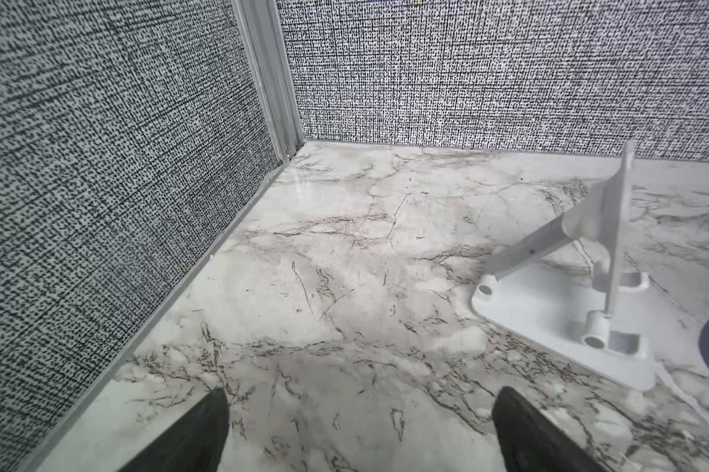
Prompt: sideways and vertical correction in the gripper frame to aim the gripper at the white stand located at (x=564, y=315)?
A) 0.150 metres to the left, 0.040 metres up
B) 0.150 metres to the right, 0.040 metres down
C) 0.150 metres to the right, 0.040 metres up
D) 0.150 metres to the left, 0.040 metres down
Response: B)

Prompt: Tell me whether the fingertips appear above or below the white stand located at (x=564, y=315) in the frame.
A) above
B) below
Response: B)

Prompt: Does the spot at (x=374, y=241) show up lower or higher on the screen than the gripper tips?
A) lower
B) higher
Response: B)

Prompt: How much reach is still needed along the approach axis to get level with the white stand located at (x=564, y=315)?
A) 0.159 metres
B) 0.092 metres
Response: B)

